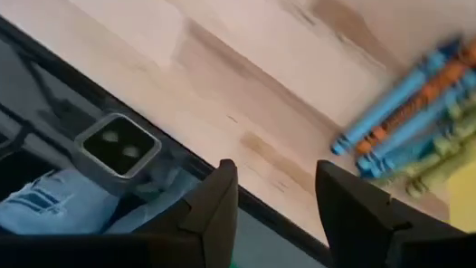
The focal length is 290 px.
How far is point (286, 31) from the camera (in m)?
0.167
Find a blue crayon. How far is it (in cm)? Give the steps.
Location: (432, 64)
Opposite edges: (335, 154), (460, 37)
Size in the image = sqrt((460 - 335)^2 + (154 - 37)^2) = 171 px
Actual size: about 9.3 cm
Depth = focal length * actual size / size in the image = 290 * 9.3 / 171 = 15.8 cm
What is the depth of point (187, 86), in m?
0.208
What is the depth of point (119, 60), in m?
0.214
